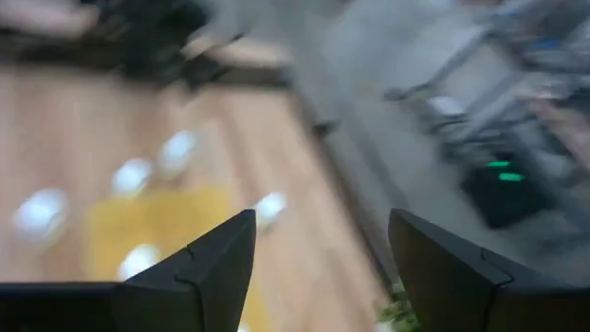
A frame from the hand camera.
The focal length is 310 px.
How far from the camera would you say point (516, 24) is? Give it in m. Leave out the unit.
2.451
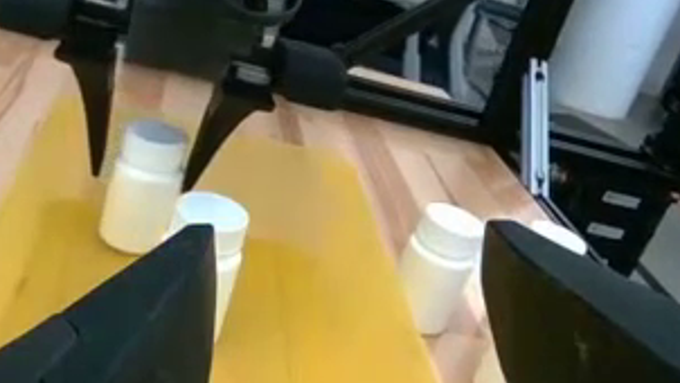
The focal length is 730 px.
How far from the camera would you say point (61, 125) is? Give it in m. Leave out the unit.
0.409
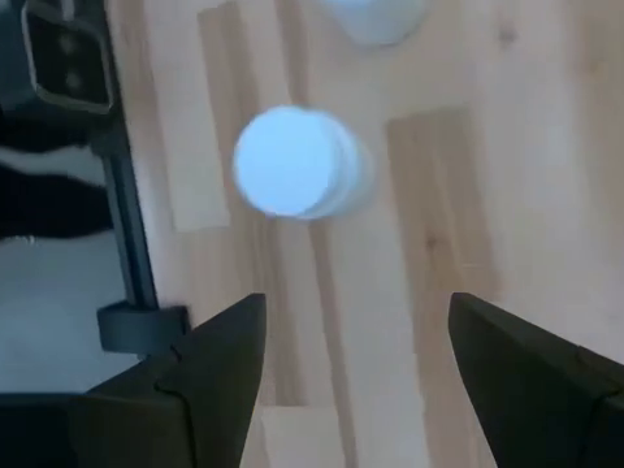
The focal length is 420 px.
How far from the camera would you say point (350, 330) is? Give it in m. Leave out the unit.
0.209
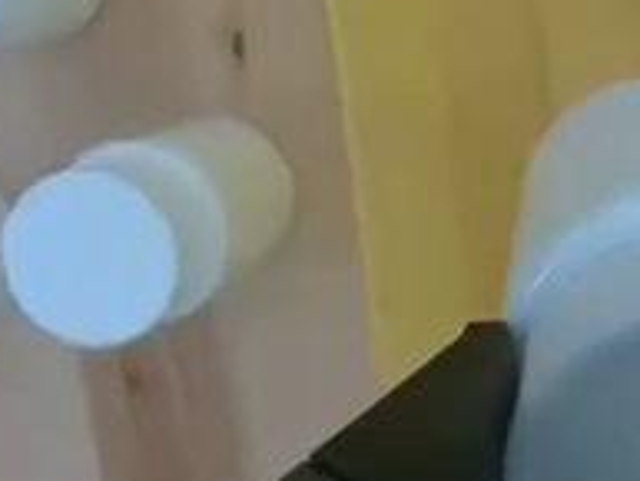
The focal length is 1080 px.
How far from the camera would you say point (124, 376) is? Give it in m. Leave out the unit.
0.311
